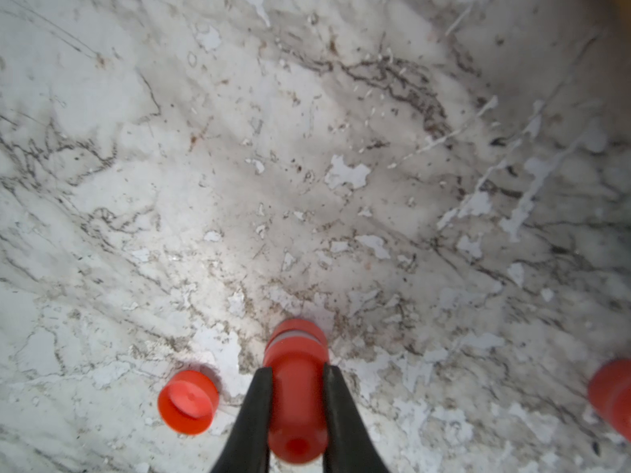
Q1. Not the length, the width: how wide is the red cap at (188, 398)? Report lengths in cm. Just the number.
A1. 2.6

Q2. What's the distance from my viewpoint to the rounded red cylindrical stamp at (308, 344)? Report lengths in cm. Just the number.
A2. 9.7

Q3. How far from the red cap at (188, 398) is the rounded red cylindrical stamp at (308, 344)? Report lengths in cm. Just the number.
A3. 7.1

